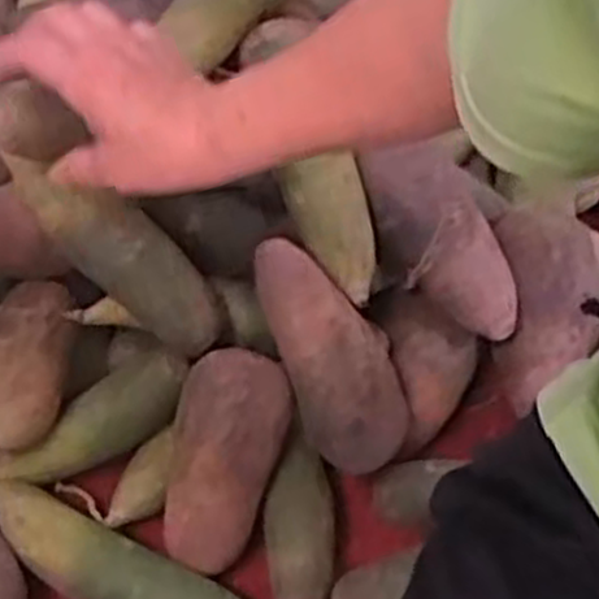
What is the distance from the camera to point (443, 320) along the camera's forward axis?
0.732m

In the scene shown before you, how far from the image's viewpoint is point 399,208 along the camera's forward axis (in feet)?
2.297

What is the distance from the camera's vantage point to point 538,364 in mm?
712

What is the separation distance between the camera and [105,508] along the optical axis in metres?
0.702

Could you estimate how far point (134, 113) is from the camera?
513 millimetres

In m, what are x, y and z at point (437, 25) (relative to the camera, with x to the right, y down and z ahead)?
(0.056, -0.113, 0.441)

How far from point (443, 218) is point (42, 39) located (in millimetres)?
306

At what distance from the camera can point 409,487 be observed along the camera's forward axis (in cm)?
69.4

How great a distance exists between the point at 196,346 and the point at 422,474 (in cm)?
18.4

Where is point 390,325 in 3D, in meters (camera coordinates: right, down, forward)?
(0.064, 0.021, 0.732)

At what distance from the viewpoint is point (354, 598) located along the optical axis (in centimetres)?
64.0

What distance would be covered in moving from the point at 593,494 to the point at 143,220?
0.380 meters

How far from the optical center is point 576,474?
355 mm

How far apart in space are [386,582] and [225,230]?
26.8cm

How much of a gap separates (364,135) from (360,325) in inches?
7.74

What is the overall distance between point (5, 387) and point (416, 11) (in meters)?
0.370

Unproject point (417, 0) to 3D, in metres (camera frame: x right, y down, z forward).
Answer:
(0.047, -0.123, 0.439)

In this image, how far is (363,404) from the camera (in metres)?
0.636
